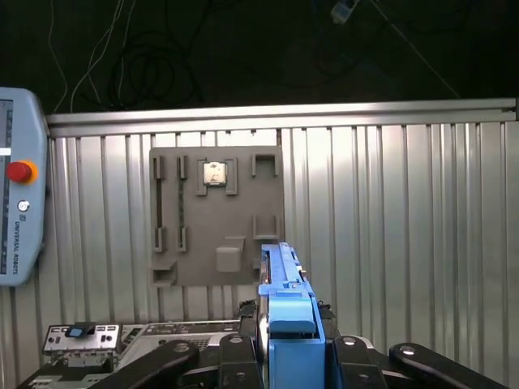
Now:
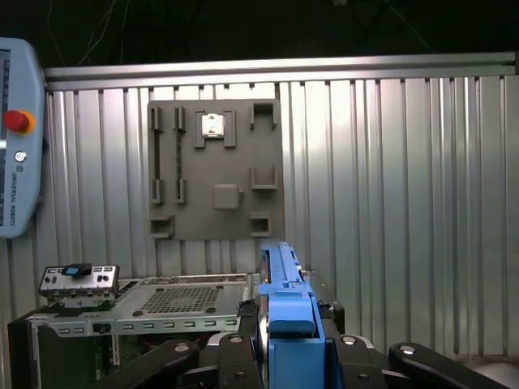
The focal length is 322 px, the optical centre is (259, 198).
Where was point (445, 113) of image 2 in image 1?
[446, 158]
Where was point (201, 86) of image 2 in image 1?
[203, 132]
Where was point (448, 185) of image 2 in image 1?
[449, 230]
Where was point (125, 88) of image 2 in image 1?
[127, 134]
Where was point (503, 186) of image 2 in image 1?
[504, 231]
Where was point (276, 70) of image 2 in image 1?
[277, 116]
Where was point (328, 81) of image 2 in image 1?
[329, 127]
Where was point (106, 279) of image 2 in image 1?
[110, 339]
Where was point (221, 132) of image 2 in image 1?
[223, 180]
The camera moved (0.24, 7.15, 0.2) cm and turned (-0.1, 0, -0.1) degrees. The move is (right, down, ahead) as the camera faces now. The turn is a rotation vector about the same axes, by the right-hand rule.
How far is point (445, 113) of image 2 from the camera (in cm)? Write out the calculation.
In image 1: (446, 158)
Lens distortion: small
With the camera's turn undone = (446, 158) rotated by (0.1, 0, 0.1) degrees = (446, 158)
Disparity in y = 158 - 113 = 45 px
Pixels from centre = 158 - 198 = -40 px
Depth = (focal length * move down - pixels from centre * move ahead) / disparity = (322 * 7.15 - (-40) * 0.2) / 45 = (2302.3 - (-8)) / 45 = 2310.3 / 45 = 51.3 cm
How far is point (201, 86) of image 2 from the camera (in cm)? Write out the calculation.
In image 1: (203, 132)
Lens distortion: small
With the camera's turn undone = (203, 132) rotated by (0.1, 0, 0.1) degrees = (203, 131)
Disparity in y = 131 - 86 = 45 px
Pixels from centre = 131 - 198 = -67 px
Depth = (focal length * move down - pixels from centre * move ahead) / disparity = (322 * 7.15 - (-67) * 0.2) / 45 = (2302.3 - (-13.4)) / 45 = 2315.7 / 45 = 51.5 cm
